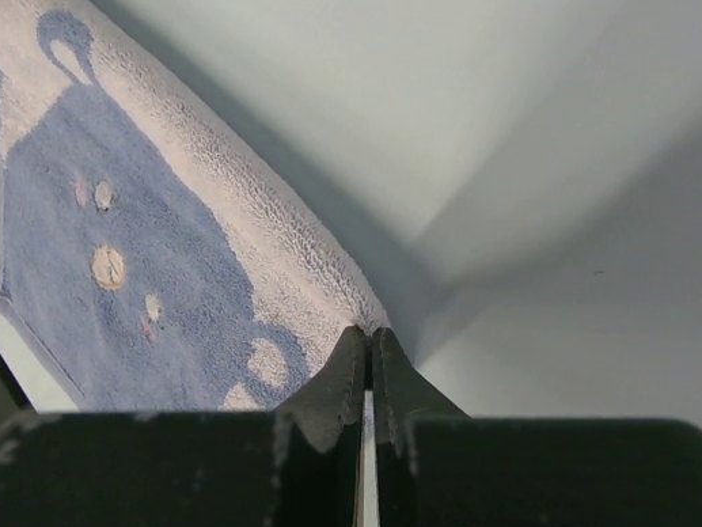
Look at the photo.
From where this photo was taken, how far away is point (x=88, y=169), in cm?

That's 24.1 cm.

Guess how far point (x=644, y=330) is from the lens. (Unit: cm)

13.8 cm.

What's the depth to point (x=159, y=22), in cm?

21.3 cm.

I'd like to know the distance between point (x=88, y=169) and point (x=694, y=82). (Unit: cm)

23.6 cm

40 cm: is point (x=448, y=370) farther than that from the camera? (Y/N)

N.

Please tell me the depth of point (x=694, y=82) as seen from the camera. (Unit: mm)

It's about 114 mm away.

